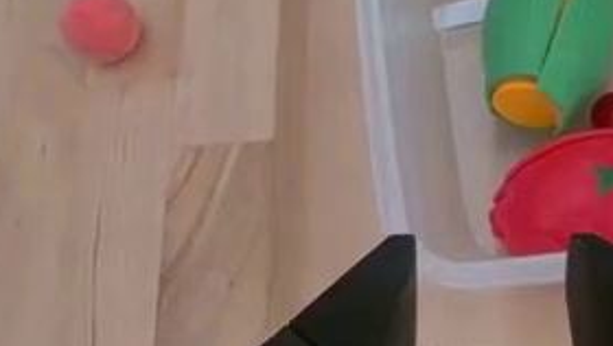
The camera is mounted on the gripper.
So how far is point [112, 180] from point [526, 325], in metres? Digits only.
0.185

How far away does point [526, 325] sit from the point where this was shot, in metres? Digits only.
0.260

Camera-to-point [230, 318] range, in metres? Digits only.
0.293

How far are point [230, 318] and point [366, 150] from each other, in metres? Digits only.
0.086

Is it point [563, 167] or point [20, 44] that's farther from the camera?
point [20, 44]

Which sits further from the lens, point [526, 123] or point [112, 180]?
point [112, 180]

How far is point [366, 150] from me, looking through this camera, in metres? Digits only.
0.299

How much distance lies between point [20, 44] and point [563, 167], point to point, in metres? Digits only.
0.264

